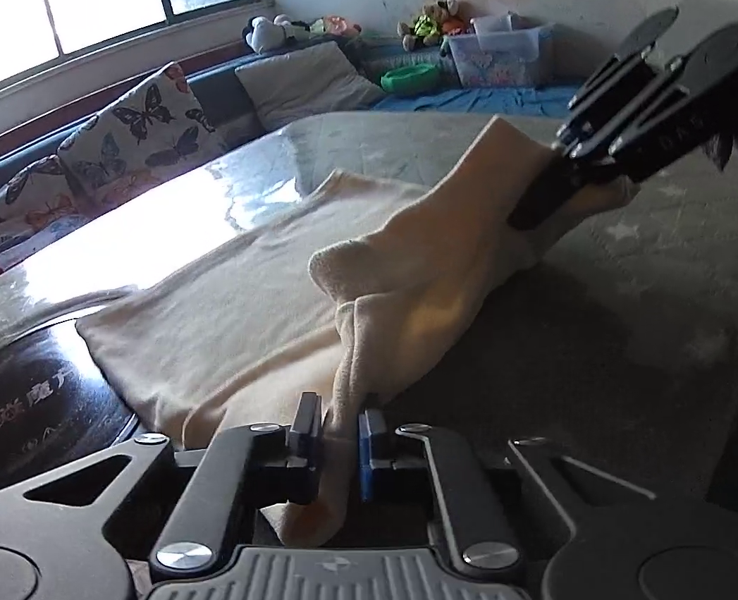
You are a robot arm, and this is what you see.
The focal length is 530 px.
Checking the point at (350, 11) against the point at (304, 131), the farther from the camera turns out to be the point at (350, 11).
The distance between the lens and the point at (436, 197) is 0.221m.
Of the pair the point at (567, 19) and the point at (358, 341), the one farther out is the point at (567, 19).
